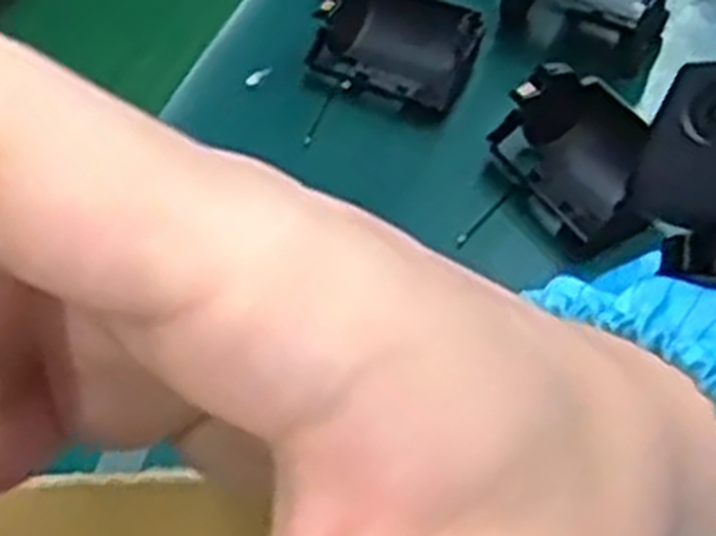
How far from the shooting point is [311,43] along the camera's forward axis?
1.755 ft

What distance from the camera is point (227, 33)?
1.802 ft

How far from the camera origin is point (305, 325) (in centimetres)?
11.7

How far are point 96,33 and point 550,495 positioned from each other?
0.55 m

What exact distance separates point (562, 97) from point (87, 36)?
28.5 centimetres

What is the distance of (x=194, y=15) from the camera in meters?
0.62

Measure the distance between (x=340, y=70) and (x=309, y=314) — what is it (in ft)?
1.38

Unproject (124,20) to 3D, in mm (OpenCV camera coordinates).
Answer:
(-130, -137, 632)

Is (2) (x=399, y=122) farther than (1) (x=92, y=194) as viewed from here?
Yes

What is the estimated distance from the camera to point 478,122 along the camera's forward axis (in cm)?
50.4

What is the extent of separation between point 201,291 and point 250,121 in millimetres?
404

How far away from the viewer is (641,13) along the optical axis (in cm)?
51.3

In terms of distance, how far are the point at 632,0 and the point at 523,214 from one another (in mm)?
117

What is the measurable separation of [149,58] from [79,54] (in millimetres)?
43

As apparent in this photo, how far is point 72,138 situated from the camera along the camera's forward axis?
108 millimetres

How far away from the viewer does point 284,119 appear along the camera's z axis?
0.51 metres

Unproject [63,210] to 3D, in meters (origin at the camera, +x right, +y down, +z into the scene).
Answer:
(-0.028, -0.005, 0.109)

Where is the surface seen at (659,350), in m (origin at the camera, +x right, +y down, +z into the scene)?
(0.048, 0.013, 0.190)

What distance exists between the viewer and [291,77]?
53.0 cm
